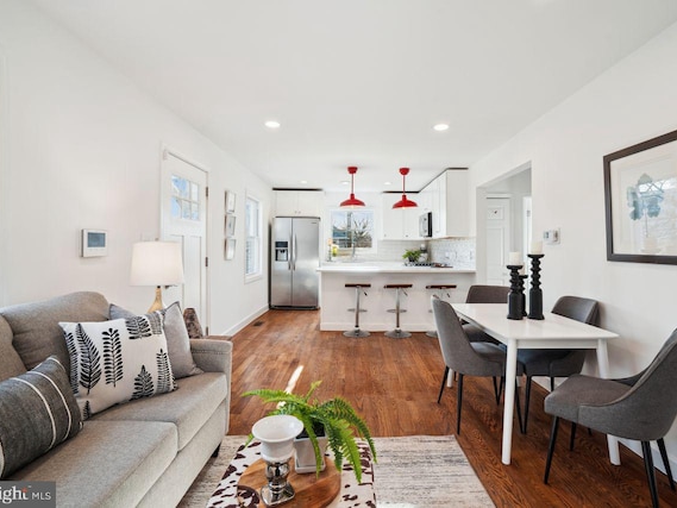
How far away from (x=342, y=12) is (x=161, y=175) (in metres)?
2.09

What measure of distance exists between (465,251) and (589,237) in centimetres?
288

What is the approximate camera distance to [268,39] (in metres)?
2.07

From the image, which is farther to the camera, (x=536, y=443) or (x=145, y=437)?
(x=536, y=443)

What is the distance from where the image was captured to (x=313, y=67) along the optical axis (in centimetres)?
237

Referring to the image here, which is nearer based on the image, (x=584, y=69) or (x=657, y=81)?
(x=657, y=81)

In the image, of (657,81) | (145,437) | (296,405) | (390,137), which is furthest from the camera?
(390,137)

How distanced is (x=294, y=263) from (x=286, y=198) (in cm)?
139

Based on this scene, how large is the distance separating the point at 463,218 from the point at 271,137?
2.96m

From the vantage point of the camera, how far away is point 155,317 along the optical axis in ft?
6.06

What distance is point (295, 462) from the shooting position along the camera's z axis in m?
1.13

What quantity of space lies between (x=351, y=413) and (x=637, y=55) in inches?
104

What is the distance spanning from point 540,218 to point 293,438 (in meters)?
3.01

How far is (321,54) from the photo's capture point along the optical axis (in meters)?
2.21

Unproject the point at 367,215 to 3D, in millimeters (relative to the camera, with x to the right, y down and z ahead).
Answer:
(640, -834, 7517)

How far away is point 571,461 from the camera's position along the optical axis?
195 centimetres

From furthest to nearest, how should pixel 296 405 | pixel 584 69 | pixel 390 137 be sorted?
pixel 390 137
pixel 584 69
pixel 296 405

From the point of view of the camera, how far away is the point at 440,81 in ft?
8.26

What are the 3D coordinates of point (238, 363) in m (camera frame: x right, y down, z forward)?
(-1.04, 1.15, 3.70)

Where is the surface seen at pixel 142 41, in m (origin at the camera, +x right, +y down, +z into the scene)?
(-1.18, -1.29, 2.14)

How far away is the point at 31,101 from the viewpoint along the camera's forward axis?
1856mm

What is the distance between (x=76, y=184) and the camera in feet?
7.06

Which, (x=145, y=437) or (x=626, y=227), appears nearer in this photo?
(x=145, y=437)
